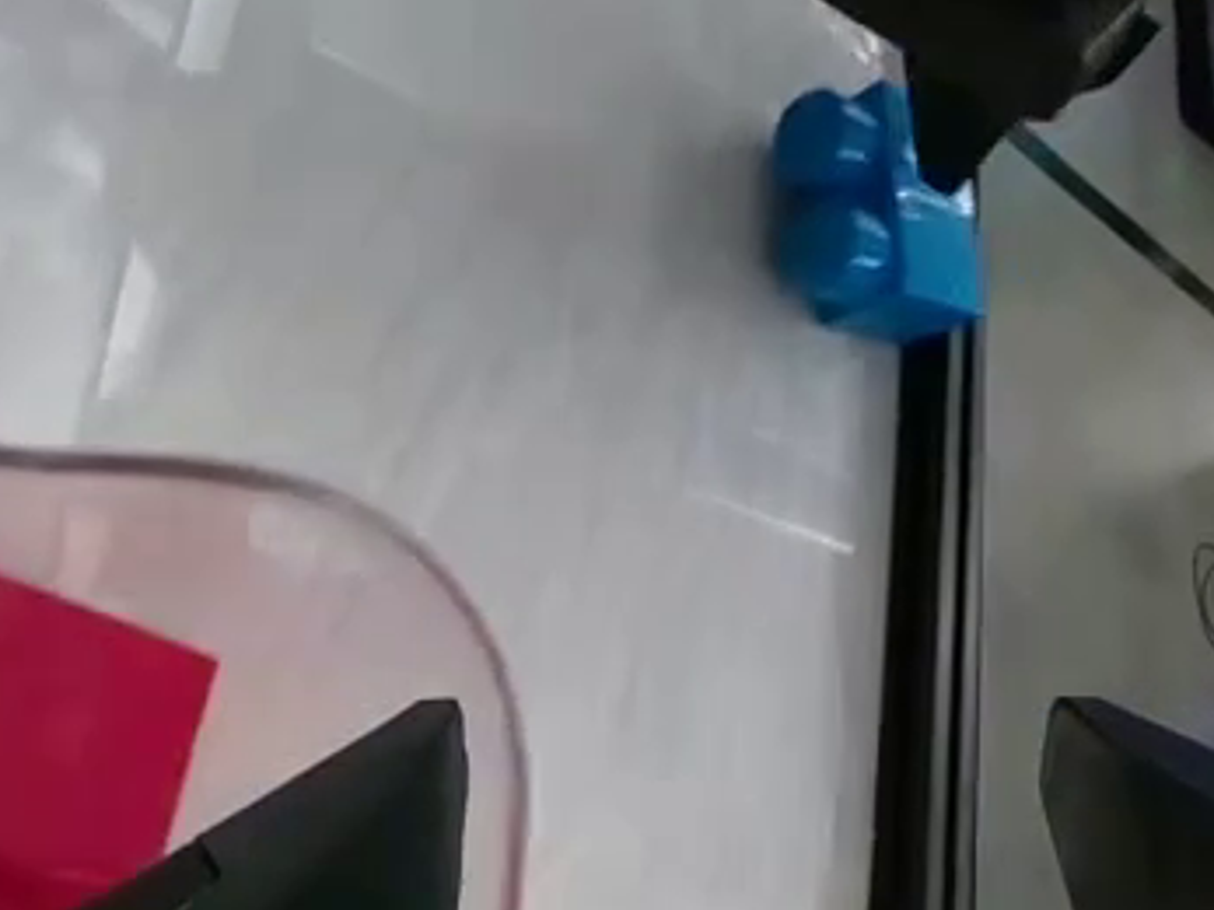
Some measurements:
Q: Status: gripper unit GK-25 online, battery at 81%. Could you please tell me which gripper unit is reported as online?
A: The gripper unit reported as online is GK-25.
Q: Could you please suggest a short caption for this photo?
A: Toy brick near a table's edge
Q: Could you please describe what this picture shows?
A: A blue studded brick is by the edge of a shiny pale surface, touching a dark object, with a red item on a pinkish rounded area at the lower left and dark gripper fingers at the bottom.
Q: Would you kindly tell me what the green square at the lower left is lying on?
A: The square is red, not green; it's on a pinkish, dark-rimmed surface.
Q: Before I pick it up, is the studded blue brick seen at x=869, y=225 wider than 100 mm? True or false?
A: False
